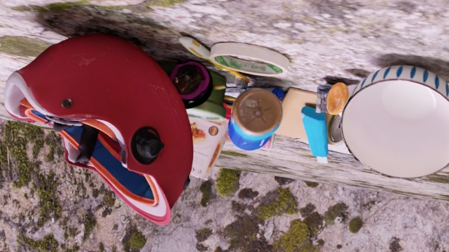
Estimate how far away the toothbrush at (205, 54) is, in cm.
77.2
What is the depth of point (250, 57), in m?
0.715
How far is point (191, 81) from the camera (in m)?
0.797
